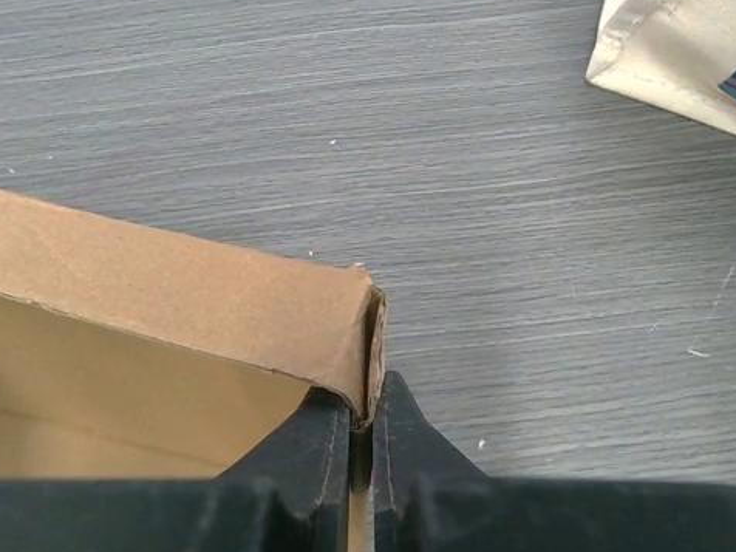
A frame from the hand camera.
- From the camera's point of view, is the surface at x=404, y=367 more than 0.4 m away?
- No.
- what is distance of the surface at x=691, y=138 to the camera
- Around 0.279 m.
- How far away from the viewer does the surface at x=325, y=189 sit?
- Around 0.279 m.
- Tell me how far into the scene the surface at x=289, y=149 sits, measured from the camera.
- Around 0.288 m.
